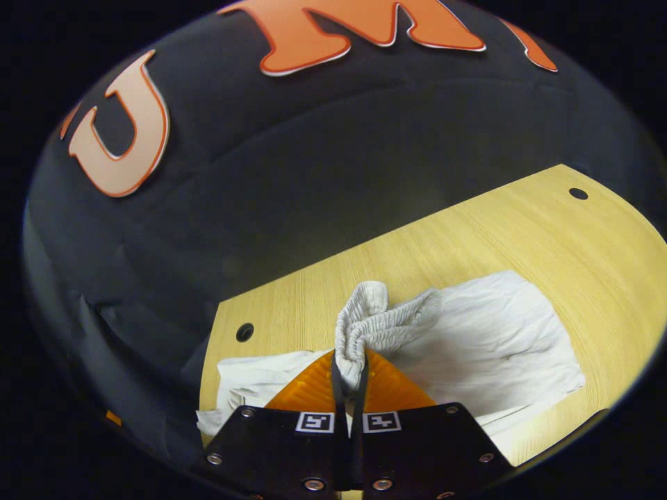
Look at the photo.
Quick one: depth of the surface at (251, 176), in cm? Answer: Somewhere near 34.2 cm.
